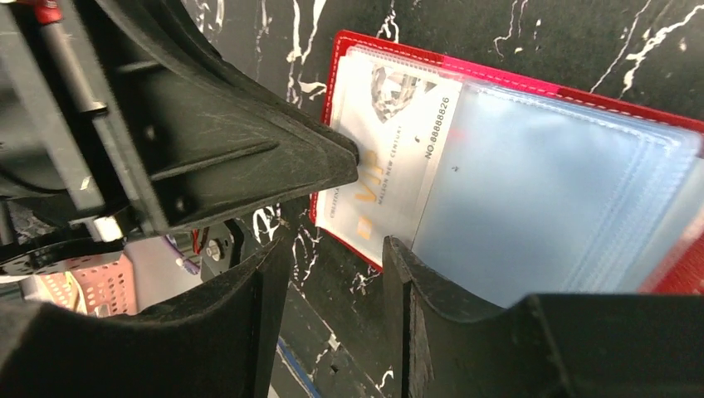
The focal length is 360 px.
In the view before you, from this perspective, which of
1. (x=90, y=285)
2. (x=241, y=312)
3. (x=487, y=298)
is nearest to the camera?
(x=241, y=312)

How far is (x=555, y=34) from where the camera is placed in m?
0.109

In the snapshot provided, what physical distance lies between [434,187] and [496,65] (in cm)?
4.8

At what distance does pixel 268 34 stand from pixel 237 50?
0.122ft

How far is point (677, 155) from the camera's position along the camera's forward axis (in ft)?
0.297

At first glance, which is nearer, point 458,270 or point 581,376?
point 581,376

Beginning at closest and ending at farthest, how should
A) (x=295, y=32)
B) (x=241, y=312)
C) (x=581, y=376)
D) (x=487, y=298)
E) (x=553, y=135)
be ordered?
(x=581, y=376) < (x=241, y=312) < (x=553, y=135) < (x=487, y=298) < (x=295, y=32)

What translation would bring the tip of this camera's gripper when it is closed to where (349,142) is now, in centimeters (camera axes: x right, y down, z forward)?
(0.6, -4.5, 1.2)

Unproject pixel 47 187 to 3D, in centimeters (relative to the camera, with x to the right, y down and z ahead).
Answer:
(-12.9, -0.6, 15.1)

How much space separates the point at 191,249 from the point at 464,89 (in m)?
0.343

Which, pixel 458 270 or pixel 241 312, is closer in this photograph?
pixel 241 312

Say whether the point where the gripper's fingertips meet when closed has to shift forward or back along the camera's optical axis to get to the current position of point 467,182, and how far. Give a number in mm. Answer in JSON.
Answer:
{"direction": "back", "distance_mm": 19}

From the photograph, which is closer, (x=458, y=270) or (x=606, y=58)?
(x=606, y=58)

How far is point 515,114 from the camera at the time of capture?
0.114 metres

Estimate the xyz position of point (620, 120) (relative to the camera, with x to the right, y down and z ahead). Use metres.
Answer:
(0.073, -0.022, 0.097)

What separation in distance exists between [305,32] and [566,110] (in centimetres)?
13.4

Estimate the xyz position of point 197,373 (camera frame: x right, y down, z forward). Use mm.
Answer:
(-27, 29, 61)

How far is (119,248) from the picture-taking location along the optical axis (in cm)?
29.1

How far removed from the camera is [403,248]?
0.125 m

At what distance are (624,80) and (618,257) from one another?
0.050 metres

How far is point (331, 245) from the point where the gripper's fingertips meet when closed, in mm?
61

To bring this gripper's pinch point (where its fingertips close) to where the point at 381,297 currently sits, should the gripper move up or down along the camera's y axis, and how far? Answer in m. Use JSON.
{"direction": "down", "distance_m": 0.032}

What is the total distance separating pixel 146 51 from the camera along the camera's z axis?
0.394 ft

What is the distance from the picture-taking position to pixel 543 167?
11.0cm

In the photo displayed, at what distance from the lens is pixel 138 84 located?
130mm

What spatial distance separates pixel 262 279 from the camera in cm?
10.5

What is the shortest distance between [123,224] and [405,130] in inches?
4.44
